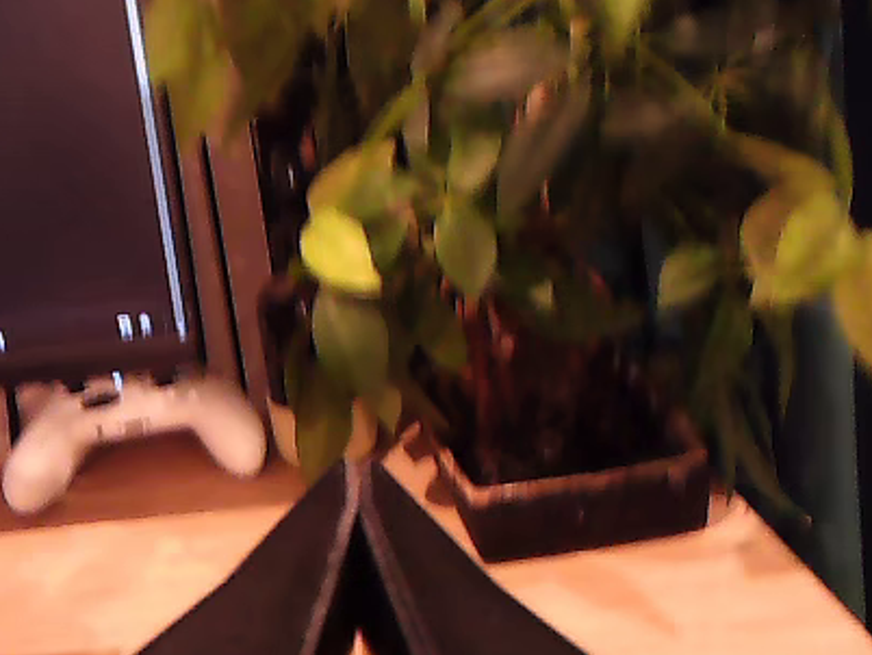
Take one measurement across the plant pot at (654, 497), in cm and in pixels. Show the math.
Real size ≈ 12.2 cm
Edges: (456, 503), (708, 471)
Size in the image = sqrt((708 - 456)^2 + (503 - 471)^2) = 254 px
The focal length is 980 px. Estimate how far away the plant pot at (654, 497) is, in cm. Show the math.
Distance from the camera = focal length * real size / size in the image = 980 * 12.2 / 254 = 47.1 cm
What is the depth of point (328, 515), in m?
0.111
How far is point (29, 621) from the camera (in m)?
0.493
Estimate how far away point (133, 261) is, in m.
0.477
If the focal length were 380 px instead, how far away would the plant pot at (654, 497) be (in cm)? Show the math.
Distance from the camera = focal length * real size / size in the image = 380 * 12.2 / 254 = 18.3 cm
